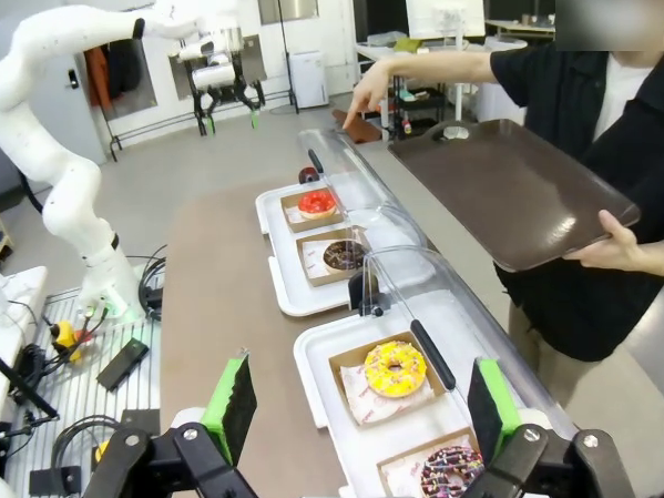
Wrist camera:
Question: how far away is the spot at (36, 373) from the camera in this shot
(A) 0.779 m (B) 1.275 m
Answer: (A)

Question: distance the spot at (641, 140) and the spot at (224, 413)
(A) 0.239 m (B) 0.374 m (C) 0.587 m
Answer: (C)

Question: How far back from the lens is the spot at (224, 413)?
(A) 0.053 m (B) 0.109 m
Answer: (B)

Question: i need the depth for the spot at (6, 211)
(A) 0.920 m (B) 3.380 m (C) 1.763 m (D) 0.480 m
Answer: (B)

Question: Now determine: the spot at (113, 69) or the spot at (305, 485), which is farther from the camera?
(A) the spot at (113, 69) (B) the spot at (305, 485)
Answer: (A)

